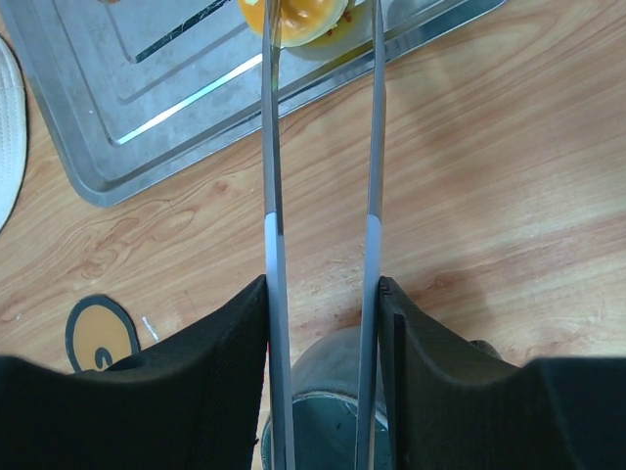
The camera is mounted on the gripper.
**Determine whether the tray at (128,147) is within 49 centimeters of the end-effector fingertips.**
Yes

